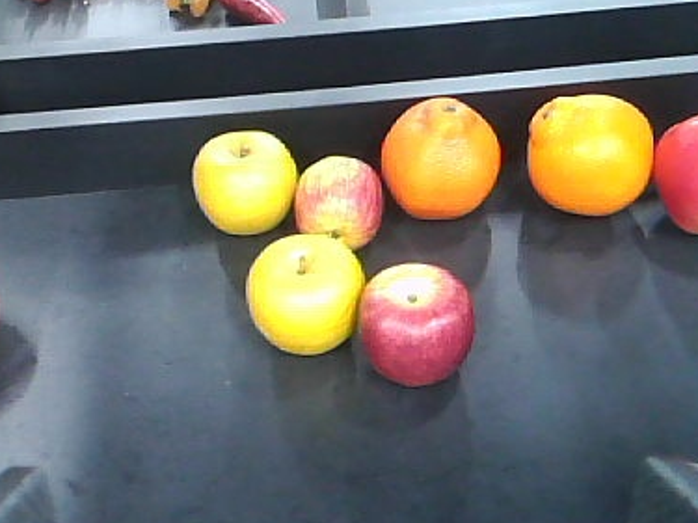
### Please tell me the depth of the spot at (146, 242) as seen from the camera. Report lengths in millimeters. Digits only.
727

### Give me the range from the camera to the spot at (339, 267). Report lengths in millimeters. Digits only.
612

### In three-dimensional space, how far apart are the spot at (278, 151) and the spot at (201, 304) (millimeters)? Digits only.
130

### Which of the spot at (196, 494) or the spot at (120, 350) is the shorter distance from the camera?
spot at (196, 494)

### Need depth of the spot at (86, 151) from the camera. Report lengths in millimeters. Digits only.
748

### distance camera the spot at (278, 151)
Report lengths in millimeters. Digits only.
703

### Does the spot at (201, 304) fall at a range of less than 300 millimeters from the camera?
No

### Please compute the straight-line distance between the spot at (120, 350) and the spot at (196, 494). Report lengths in millimeters. Digits only.
136

